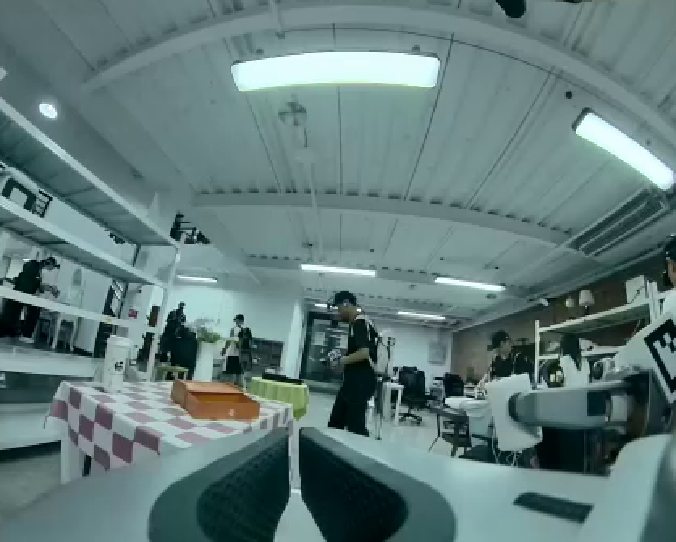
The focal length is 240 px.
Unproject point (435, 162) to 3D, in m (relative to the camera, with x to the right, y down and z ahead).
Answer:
(0.965, -1.060, 2.338)

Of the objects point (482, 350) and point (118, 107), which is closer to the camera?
point (118, 107)

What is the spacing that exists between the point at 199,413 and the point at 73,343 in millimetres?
4538

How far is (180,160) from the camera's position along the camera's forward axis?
7.898 ft

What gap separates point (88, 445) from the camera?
365 millimetres

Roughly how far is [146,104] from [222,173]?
1.145 m

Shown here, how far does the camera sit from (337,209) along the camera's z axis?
9.315 ft

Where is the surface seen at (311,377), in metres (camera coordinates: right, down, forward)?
(-0.546, 2.375, 5.091)

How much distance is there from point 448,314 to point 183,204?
5.349 metres

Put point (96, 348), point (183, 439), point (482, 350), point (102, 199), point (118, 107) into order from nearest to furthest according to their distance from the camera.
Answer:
point (183, 439) < point (102, 199) < point (118, 107) < point (96, 348) < point (482, 350)

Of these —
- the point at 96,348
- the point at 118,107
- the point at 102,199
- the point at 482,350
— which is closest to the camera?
the point at 102,199

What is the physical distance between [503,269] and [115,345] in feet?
16.558

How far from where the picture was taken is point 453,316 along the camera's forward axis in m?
5.197

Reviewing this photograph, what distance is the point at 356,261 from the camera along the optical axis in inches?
181.93

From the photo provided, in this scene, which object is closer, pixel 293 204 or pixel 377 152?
pixel 377 152

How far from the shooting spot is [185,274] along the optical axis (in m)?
4.952

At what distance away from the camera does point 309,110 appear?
1.921 m

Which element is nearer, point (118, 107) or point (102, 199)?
point (102, 199)

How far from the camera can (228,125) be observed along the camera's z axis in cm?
202.9

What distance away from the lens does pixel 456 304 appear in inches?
214.50

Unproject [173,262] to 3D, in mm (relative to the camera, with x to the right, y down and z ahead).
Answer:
(-1547, -122, 2017)

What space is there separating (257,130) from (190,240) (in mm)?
4067

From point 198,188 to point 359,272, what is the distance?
8.814 feet
